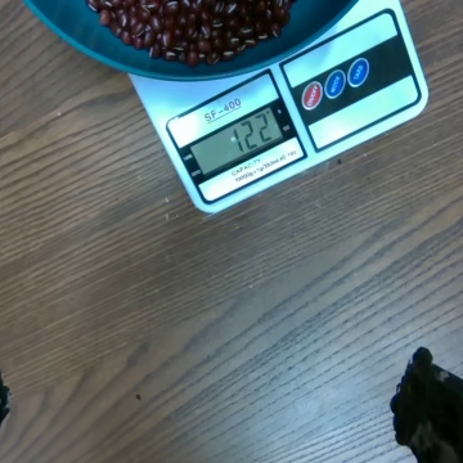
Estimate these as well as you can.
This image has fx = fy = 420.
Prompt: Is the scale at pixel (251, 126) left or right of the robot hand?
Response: right

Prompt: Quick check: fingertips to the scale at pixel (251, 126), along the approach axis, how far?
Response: 17.8 cm

